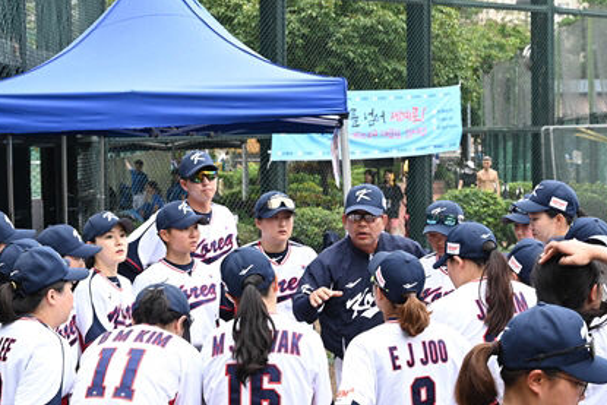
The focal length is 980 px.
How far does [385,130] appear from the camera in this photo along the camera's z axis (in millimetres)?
12988

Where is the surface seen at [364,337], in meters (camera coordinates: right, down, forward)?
(0.25, 0.55, 3.98)

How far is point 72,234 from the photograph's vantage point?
5.40 m

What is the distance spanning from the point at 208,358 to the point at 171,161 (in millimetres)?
9861

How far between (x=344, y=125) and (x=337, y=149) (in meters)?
0.81

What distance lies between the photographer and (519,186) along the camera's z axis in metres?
16.0

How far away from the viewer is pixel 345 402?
3.88 meters

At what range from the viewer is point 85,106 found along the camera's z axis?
22.1 feet

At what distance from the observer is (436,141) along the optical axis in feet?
43.1

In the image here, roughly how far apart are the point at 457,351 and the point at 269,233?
7.59 feet

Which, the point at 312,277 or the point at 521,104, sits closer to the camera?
the point at 312,277

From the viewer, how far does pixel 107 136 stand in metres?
9.89

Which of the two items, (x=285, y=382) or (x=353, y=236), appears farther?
(x=353, y=236)

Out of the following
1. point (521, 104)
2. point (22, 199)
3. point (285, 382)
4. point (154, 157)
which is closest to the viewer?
point (285, 382)

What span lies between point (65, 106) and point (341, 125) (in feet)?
6.79

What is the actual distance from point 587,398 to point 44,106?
4.46 m

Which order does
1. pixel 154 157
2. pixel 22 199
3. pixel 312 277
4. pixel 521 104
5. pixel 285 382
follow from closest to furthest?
pixel 285 382
pixel 312 277
pixel 22 199
pixel 154 157
pixel 521 104

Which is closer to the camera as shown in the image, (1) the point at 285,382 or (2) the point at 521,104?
(1) the point at 285,382

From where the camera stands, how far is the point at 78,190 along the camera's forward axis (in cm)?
1105

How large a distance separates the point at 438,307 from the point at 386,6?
15039mm

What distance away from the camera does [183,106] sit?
6837mm

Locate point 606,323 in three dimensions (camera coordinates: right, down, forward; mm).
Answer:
(1026, 412, 3288)

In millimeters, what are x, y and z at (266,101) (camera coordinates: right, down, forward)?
(-259, -717, 6937)
